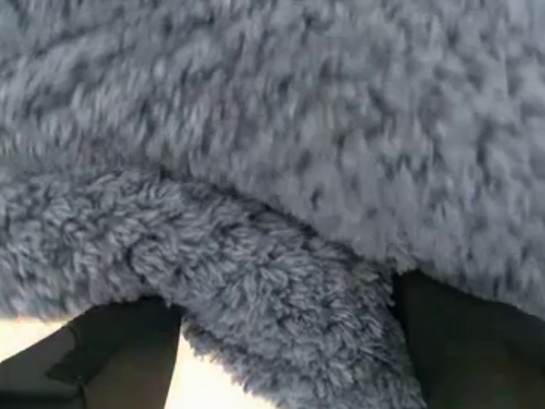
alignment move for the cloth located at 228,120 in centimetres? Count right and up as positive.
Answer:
(-1.5, 3.8)
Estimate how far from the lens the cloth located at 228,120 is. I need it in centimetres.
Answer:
9.2
